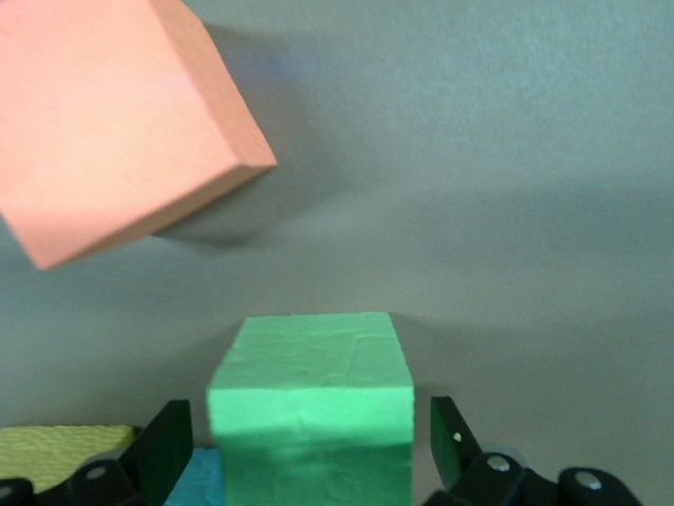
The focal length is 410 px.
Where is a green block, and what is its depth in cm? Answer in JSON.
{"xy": [312, 392], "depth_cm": 10.9}
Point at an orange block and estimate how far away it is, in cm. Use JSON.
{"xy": [130, 129], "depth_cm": 9.9}
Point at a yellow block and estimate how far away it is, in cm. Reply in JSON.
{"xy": [43, 455], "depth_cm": 16.6}
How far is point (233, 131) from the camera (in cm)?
11.3
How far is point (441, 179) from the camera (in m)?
0.159
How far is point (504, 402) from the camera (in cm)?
17.7
